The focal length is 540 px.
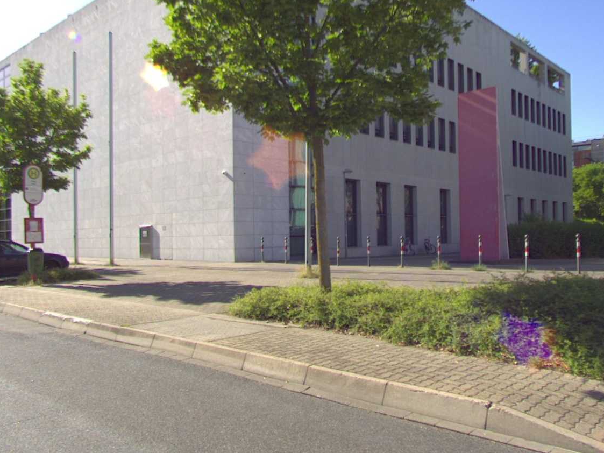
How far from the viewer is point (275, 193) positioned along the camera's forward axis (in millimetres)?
25899

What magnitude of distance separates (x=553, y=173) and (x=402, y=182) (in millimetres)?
28006

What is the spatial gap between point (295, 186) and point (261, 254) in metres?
3.93

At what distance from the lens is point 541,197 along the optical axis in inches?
2012

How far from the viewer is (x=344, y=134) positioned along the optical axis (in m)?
9.05

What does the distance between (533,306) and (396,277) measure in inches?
356

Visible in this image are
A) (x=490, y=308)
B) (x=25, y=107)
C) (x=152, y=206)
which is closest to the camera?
(x=490, y=308)

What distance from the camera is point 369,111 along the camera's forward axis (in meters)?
7.38

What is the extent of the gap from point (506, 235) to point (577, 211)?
55224mm

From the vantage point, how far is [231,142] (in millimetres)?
24242

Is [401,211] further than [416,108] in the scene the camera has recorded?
Yes

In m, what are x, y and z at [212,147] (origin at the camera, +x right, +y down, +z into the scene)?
(-4.11, -3.57, 25.21)

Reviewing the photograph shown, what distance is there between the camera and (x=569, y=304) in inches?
226

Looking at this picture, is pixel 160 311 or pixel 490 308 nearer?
pixel 490 308

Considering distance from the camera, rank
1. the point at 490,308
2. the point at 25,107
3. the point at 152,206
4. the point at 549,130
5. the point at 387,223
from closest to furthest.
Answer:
the point at 490,308
the point at 25,107
the point at 152,206
the point at 387,223
the point at 549,130

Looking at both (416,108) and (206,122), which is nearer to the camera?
(416,108)

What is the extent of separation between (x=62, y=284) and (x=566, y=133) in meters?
55.3

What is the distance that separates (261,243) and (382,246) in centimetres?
1164

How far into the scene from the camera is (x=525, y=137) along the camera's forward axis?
160ft

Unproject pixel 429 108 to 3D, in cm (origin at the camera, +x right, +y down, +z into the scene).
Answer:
(193, -173, 798)

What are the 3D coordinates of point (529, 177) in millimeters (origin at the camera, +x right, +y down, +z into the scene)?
(21342, -4427, 49056)

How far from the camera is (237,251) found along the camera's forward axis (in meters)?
24.2

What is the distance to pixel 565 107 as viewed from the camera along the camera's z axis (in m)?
57.3
